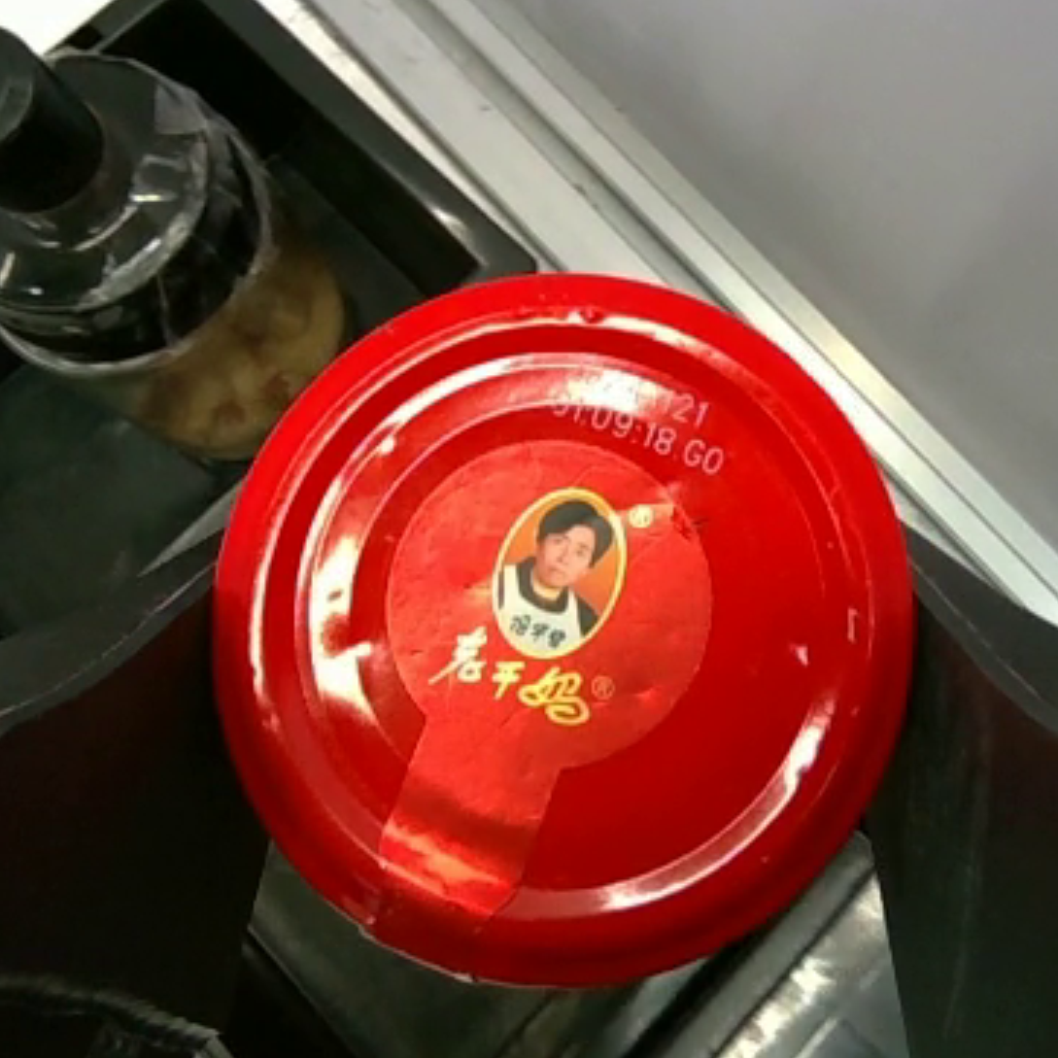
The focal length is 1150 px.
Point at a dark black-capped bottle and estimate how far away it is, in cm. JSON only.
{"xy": [106, 220], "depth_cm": 20.8}
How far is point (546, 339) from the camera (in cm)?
11.2
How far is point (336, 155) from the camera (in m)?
0.274
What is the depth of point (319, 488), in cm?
10.7
